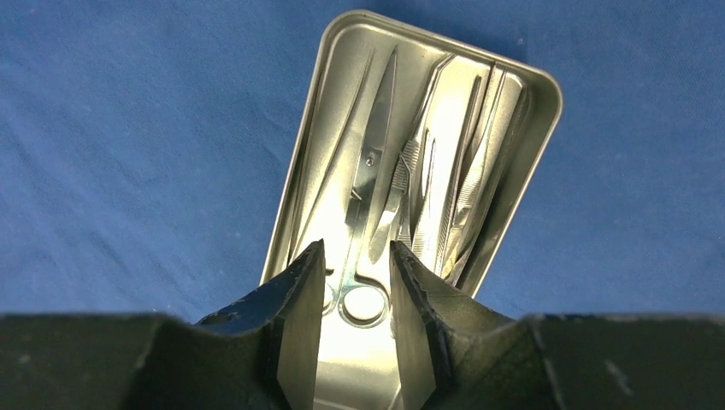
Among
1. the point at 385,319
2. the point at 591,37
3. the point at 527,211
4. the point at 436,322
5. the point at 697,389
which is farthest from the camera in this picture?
the point at 385,319

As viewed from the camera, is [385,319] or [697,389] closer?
[697,389]

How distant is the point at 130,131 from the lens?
16.1cm

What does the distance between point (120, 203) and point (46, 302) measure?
0.253ft

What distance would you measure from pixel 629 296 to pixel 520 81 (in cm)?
12.1

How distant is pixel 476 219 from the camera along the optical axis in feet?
0.55

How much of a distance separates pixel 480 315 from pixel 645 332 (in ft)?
0.14

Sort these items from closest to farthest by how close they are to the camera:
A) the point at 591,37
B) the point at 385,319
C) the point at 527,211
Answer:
the point at 591,37 → the point at 527,211 → the point at 385,319

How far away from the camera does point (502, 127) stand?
155mm

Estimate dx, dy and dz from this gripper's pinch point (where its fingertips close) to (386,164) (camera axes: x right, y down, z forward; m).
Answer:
(0.013, -0.035, 0.014)

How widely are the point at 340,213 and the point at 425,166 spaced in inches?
1.74

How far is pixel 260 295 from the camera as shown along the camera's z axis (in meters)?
0.09

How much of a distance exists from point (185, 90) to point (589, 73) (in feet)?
0.54

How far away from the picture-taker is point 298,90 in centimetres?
15.3

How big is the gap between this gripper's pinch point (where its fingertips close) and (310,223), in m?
0.03

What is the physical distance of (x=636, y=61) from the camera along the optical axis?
5.63 inches

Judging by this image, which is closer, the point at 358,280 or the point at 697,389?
the point at 697,389

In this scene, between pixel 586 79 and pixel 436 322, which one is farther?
pixel 586 79

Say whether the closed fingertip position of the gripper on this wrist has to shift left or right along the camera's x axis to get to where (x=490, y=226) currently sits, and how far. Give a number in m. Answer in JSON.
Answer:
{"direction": "right", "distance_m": 0.059}

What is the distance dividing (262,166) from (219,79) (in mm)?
40

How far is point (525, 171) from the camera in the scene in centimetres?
15.1

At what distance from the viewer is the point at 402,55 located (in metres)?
0.15

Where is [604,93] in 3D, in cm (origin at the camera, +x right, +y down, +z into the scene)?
(9.8, -4.6, 14.8)

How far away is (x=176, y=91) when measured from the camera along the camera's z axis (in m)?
0.15

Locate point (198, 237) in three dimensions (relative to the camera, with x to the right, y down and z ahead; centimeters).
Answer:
(-7.9, 1.5, 17.9)

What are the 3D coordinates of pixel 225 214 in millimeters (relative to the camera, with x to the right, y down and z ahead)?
(-64, 4, 174)

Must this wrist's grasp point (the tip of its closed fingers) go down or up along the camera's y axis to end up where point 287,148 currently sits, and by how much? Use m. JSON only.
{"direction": "up", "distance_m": 0.042}
